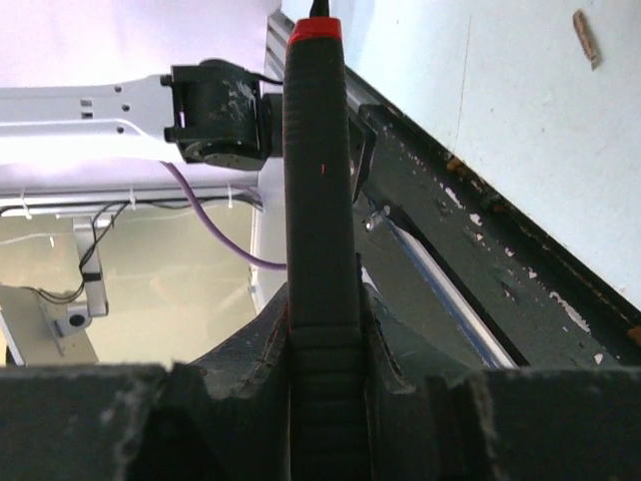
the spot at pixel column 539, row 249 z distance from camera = 21 centimetres
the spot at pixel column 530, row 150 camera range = 20 centimetres
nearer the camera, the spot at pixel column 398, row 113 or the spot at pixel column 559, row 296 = the spot at pixel column 559, row 296
